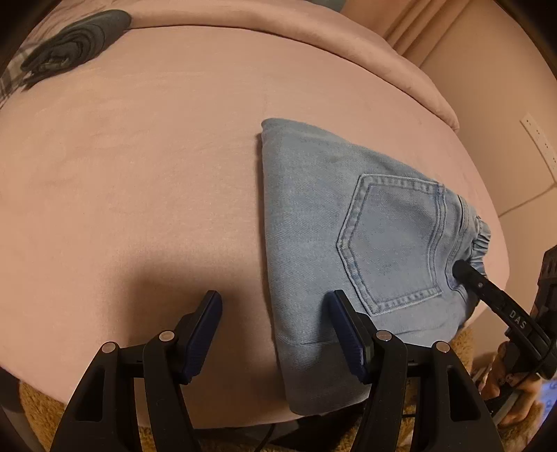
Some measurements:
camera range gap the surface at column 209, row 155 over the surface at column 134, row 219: 0.041 meters.
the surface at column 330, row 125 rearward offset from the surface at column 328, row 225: 0.107 meters.
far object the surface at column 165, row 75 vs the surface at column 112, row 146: The surface at column 165, row 75.
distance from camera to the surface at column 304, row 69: 0.313 meters.
